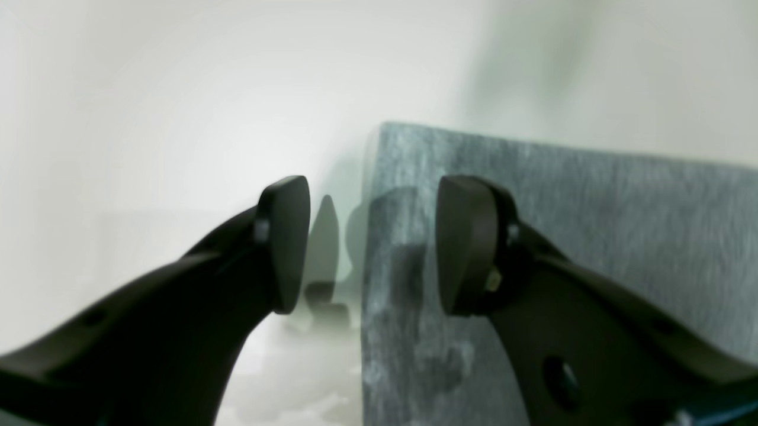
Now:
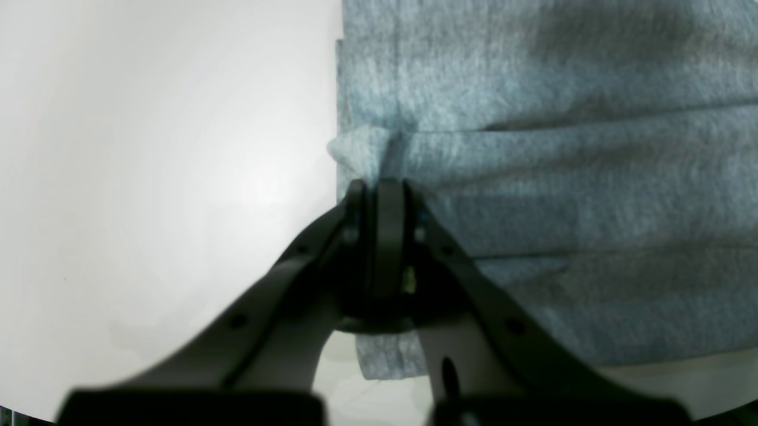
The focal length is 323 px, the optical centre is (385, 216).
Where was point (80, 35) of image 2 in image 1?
out of view
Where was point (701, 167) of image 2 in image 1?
out of view
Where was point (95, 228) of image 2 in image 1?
out of view
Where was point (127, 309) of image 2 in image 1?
out of view
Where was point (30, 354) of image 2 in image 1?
out of view
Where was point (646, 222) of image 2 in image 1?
out of view
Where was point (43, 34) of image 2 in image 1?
out of view
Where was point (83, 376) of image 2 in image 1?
out of view
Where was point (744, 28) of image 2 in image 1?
out of view
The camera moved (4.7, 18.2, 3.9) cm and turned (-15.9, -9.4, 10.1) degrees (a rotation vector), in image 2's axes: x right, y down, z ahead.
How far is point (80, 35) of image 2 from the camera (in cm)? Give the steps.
In image 1: out of view, so can't triangulate
Estimated depth ~ 14.9 cm
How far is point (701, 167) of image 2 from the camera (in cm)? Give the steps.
In image 1: out of view, so can't triangulate
Estimated depth ~ 13.7 cm
